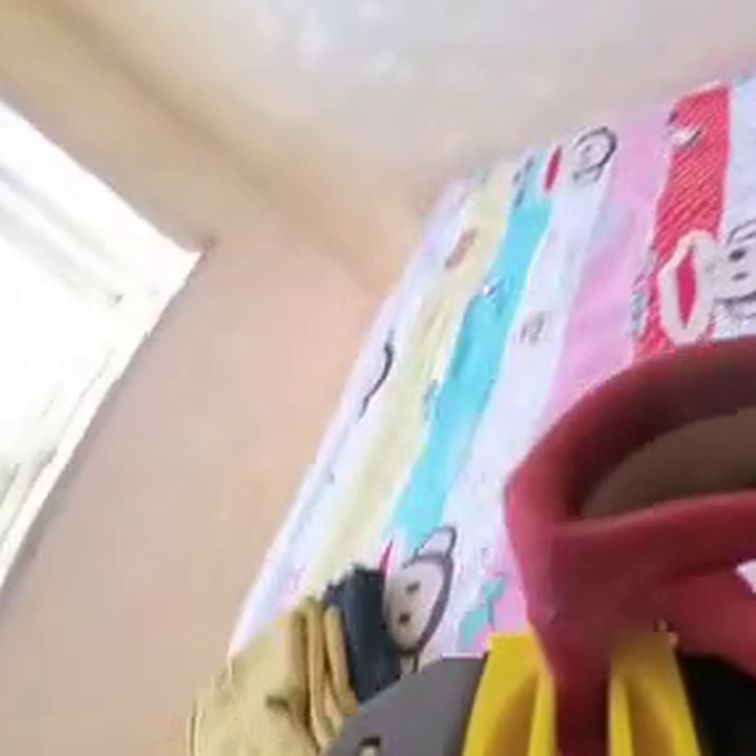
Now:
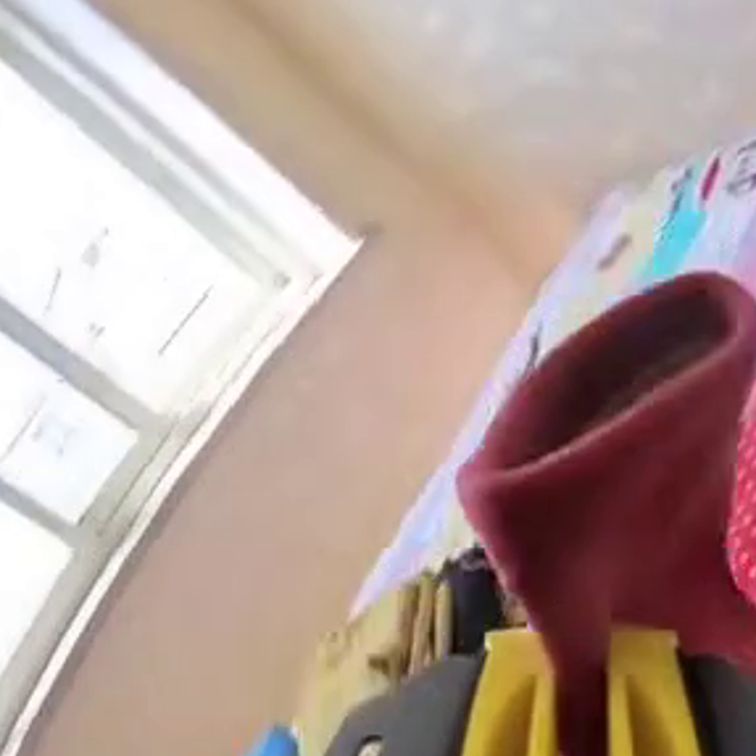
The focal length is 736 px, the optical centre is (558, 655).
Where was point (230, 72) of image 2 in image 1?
[55, 89]
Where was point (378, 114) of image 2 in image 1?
[208, 122]
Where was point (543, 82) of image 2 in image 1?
[379, 81]
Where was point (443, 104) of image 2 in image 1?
[276, 108]
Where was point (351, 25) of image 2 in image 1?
[179, 31]
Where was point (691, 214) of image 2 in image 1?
[536, 206]
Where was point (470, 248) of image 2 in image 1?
[309, 254]
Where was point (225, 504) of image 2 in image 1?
[83, 546]
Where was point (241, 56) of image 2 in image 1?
[65, 72]
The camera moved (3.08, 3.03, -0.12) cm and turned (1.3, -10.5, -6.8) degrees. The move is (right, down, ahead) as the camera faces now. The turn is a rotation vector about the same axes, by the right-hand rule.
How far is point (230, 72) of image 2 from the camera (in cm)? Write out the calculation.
Match in image 1: (55, 89)
Lens distortion: too large to triangulate
Depth ≈ 119.2 cm
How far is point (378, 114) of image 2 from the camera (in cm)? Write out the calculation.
Match in image 1: (208, 122)
Lens distortion: too large to triangulate
Depth ≈ 139.7 cm
